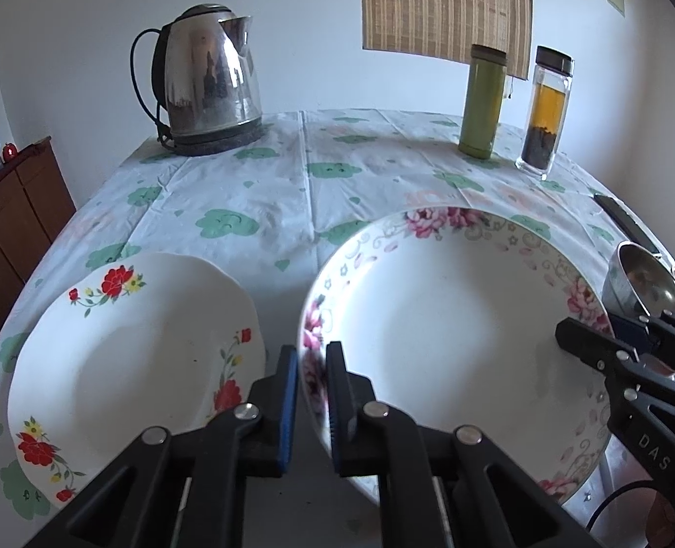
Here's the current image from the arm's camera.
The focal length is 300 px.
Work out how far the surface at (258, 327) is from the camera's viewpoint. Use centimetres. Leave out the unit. 14.4
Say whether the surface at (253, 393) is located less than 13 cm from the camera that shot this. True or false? True
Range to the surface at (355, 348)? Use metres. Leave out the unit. 0.147
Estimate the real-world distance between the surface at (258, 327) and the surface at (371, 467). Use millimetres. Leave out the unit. 96
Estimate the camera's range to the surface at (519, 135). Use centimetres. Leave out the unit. 59.2
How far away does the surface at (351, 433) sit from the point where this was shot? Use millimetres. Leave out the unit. 72
